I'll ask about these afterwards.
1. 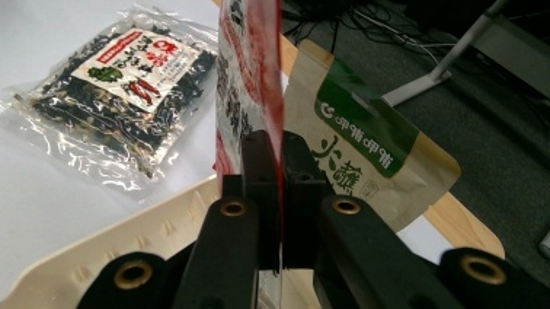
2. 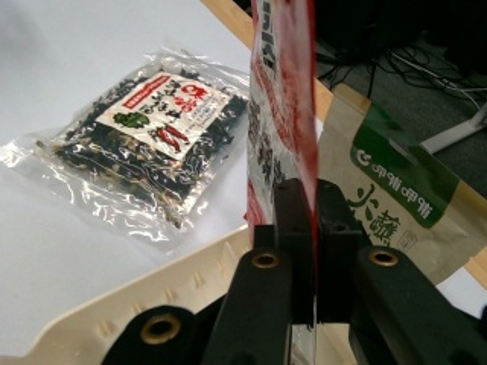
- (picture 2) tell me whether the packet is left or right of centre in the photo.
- right
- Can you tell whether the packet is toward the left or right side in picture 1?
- right
